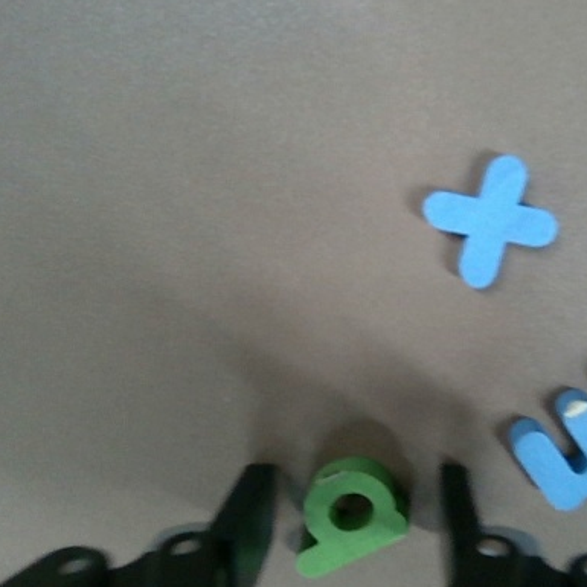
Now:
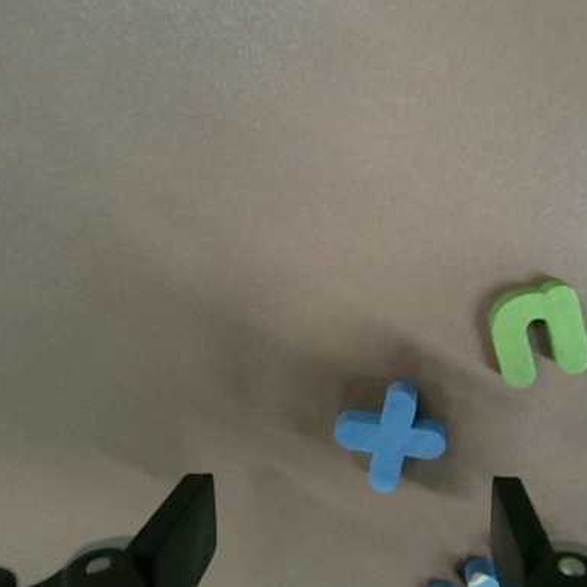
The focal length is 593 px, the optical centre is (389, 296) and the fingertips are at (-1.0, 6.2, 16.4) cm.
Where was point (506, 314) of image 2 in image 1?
out of view
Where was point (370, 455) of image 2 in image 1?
[466, 239]
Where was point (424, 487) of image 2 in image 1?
[528, 284]
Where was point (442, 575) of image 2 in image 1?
[528, 411]
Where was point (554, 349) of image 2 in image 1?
out of view
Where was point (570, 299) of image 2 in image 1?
out of view
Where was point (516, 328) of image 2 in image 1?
out of view
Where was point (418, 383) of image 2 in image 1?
[526, 159]
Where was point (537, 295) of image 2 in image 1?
out of view
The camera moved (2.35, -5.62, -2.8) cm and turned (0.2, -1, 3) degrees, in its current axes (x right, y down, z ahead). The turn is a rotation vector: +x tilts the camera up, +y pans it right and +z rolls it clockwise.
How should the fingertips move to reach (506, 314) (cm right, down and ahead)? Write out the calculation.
Match in image 1: out of view, so can't triangulate
Depth by eye ≈ 15.0 cm
Right of the camera = (x - centre x) × depth / focal length = (506 - 389) × 15.0 / 593 = 3.0 cm
Down from the camera = (y - centre y) × depth / focal length = (314 - 296) × 15.0 / 593 = 0.5 cm
From the fingertips = (right, down, depth) - fingertips = (3.0, 0.5, 15.0) - (-1.0, 6.2, 16.4) = (4.0, -5.7, -1.4) cm
Between the fingers? no
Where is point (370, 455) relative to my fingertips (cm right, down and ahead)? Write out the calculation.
Match in image 1: (466, 239)
Lens distortion: small
With the camera's turn undone = (466, 239) rotated by (-0.2, 1, -3) degrees = (473, 237)
Shift in y = 237 - 455 = -218 px
Pixels from centre = 237 - 296 = -59 px
Depth = (focal length × move down - pixels from centre × move ahead) / shift = (593 × (-5.62) - (-59) × (-2.8)) / (-218) = (-3332.66 - 165.2) / (-218) = -3497.86 / (-218) = 16.0 cm
Right of the camera = (x - centre x) × depth / focal length = (370 - 389) × 16.0 / 593 = -0.5 cm
Down from the camera = (y - centre y) × depth / focal length = (455 - 296) × 16.0 / 593 = 4.3 cm
From the fingertips = (right, down, depth) - fingertips = (-0.5, 4.3, 16.0) - (-1.0, 6.2, 16.4) = (0.5, -1.9, -0.4) cm
Between the fingers? no
